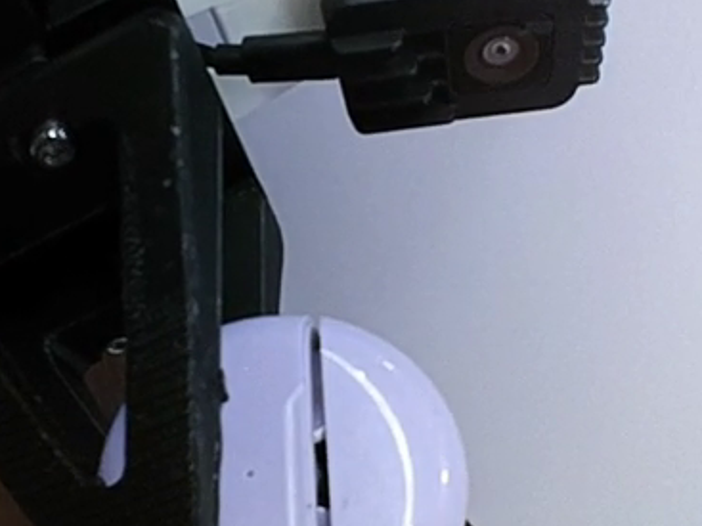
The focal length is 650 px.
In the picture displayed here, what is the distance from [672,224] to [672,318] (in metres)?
0.092

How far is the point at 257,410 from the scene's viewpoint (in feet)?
0.263

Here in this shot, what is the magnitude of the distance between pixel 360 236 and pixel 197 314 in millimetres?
683

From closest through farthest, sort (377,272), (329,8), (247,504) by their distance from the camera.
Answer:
(247,504) → (329,8) → (377,272)

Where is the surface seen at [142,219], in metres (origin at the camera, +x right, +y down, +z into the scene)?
(-0.026, -0.005, 0.080)

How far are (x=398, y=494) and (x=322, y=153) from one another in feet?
2.463

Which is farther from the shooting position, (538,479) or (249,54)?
(538,479)

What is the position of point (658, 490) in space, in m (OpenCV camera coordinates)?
(0.300, 0.222, 0.558)

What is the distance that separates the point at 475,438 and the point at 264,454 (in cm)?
61.1

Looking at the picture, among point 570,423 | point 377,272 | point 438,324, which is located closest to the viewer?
point 570,423

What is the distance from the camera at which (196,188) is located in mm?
83

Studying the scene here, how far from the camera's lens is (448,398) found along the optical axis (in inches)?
26.50

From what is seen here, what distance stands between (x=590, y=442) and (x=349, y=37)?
0.585 meters

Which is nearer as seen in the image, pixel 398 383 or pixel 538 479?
pixel 398 383

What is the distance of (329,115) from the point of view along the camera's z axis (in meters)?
0.813

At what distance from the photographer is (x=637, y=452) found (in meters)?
0.576

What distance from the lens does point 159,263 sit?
0.078 m

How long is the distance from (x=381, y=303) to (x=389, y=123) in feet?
1.997

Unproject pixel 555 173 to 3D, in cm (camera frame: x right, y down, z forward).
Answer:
(22.0, -9.2, 66.9)

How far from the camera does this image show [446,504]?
78 millimetres

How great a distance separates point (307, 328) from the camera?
8.6 centimetres

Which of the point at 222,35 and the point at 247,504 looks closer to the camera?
the point at 247,504

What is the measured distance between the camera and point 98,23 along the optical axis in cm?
8.9
